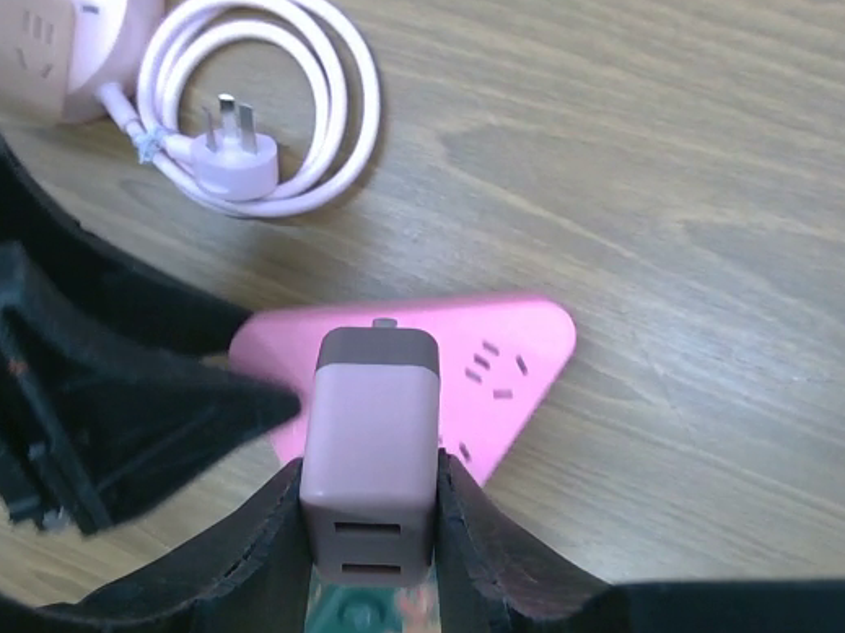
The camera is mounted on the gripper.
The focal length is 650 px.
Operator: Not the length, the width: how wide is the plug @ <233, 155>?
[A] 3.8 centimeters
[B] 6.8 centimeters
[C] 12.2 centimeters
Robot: [A] 3.8 centimeters
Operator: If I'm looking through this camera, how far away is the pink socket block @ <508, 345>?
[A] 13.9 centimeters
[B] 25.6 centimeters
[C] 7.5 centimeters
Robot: [B] 25.6 centimeters
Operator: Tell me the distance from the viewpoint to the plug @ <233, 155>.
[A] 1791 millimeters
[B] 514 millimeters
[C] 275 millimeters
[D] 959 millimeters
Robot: [C] 275 millimeters
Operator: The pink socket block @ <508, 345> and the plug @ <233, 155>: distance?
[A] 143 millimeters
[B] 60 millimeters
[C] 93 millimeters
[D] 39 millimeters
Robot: [A] 143 millimeters
